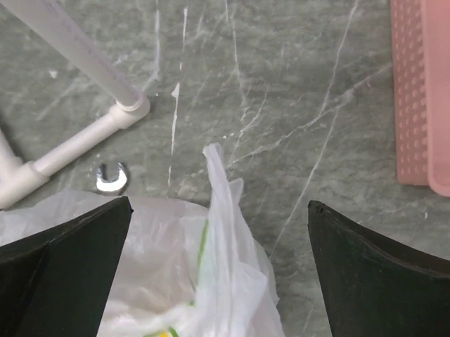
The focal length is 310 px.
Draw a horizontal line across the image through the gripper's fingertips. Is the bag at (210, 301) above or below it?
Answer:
below
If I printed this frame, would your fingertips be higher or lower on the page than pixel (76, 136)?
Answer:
lower
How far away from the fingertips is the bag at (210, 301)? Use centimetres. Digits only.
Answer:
10.5
